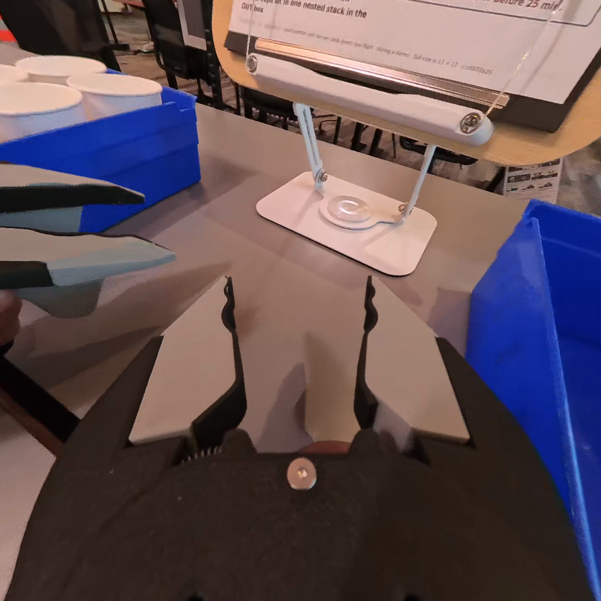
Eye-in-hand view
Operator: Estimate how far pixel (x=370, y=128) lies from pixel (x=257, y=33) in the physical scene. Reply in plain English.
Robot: I'd say 328.8 cm.
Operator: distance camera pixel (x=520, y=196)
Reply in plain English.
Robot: The depth is 178.3 cm.
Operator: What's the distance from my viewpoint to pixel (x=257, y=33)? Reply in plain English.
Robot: It's roughly 22.9 cm from the lens.
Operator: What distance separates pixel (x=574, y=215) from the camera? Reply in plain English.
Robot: Its depth is about 20.5 cm.
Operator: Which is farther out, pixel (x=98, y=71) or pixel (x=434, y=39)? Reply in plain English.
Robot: The farther one is pixel (x=98, y=71).
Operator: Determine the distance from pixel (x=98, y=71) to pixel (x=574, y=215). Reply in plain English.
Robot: The distance is about 52.4 cm.
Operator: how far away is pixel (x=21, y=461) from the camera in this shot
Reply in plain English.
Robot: Estimated at 15.4 cm.
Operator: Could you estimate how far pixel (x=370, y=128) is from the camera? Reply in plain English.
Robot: Around 289.6 cm.
